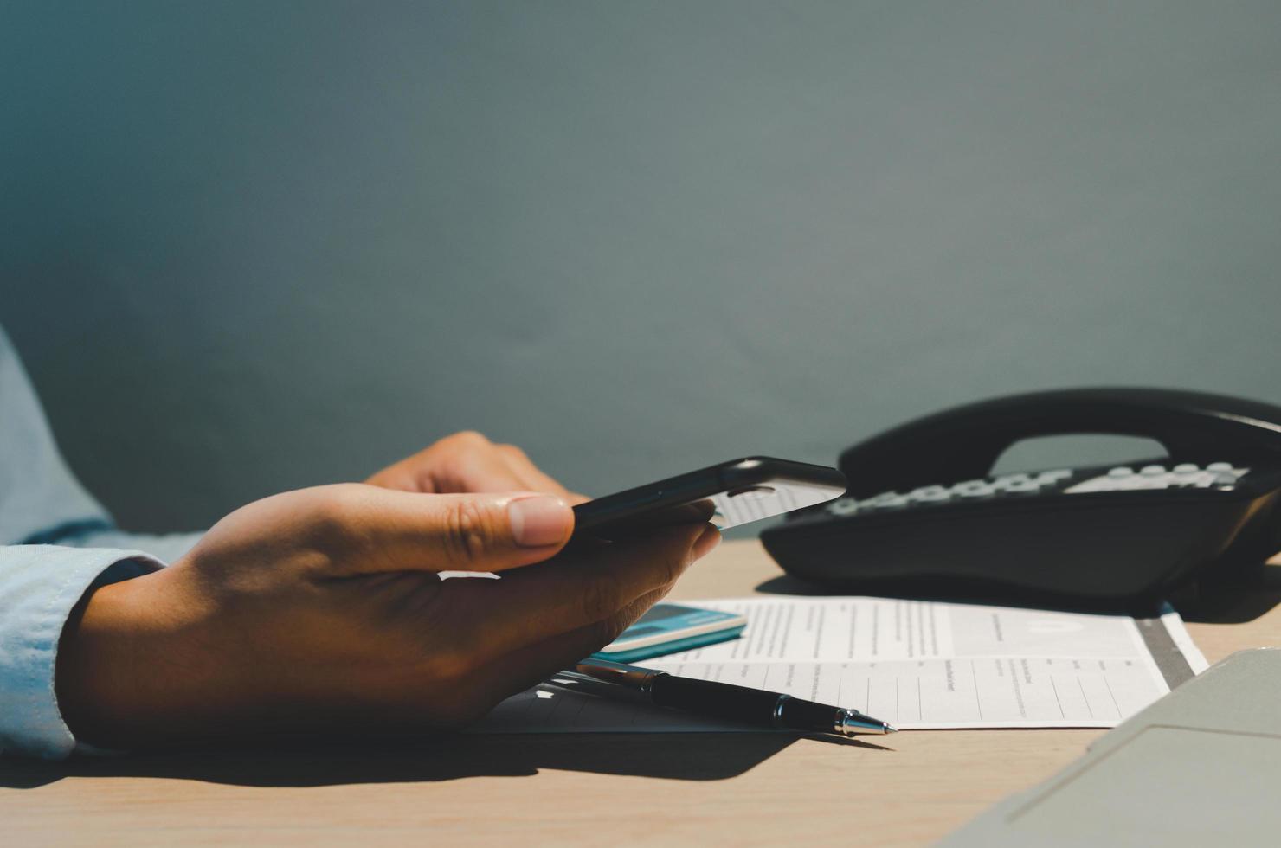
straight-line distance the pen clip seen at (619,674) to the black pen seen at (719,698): 54 millimeters
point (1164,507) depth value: 630 millimeters
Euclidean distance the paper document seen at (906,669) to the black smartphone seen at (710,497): 162 millimeters
